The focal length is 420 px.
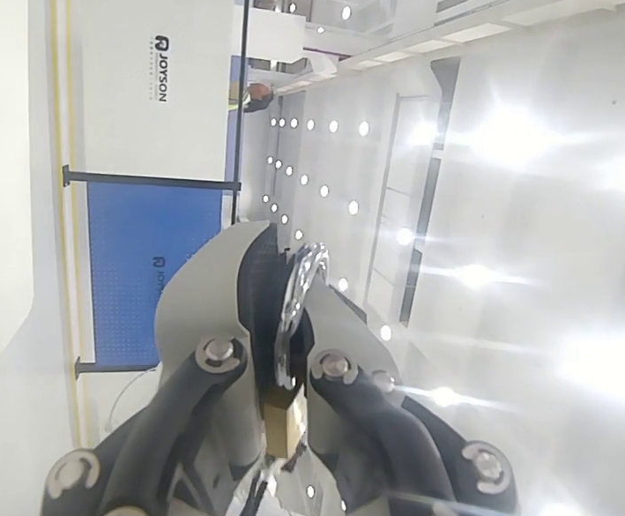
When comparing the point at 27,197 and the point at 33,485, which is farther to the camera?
the point at 33,485

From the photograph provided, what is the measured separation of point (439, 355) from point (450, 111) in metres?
2.684

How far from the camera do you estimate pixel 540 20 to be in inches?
131.30

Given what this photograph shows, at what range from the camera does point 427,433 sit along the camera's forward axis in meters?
0.085

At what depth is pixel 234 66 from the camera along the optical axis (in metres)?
2.745

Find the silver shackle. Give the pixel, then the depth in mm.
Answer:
(301, 296), 123 mm

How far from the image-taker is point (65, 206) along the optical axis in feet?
9.045

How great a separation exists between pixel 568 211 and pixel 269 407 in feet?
11.891

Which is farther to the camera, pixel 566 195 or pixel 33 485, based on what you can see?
pixel 566 195

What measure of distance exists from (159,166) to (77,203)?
0.615m

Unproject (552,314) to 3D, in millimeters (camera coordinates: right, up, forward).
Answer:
(1858, -438, 3293)

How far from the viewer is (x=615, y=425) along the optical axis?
2.755 metres

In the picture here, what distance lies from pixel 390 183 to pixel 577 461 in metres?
3.873

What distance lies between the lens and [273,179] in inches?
314.02

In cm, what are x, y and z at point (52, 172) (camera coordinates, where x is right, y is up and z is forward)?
(-165.4, 54.5, 258.1)

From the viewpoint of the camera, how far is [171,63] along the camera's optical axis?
2.635 m

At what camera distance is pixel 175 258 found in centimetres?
307.1
